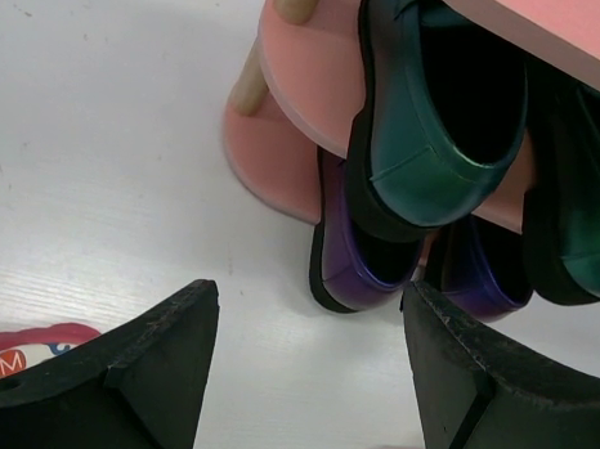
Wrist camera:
1. What's the depth of the spot at x=54, y=265 in this frame in m? Return JSON.
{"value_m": 0.46}
2. What's the depth of the spot at x=264, y=164 in this frame in m? Return JSON.
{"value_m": 0.51}
3. What's the depth of the spot at x=276, y=447 in this frame in m? Return JSON.
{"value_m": 0.48}
4. What's the depth of the spot at x=125, y=389 in this frame in m? Return JSON.
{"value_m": 0.08}
5. What's the depth of the spot at x=259, y=366 in this frame in m? Return JSON.
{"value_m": 0.49}
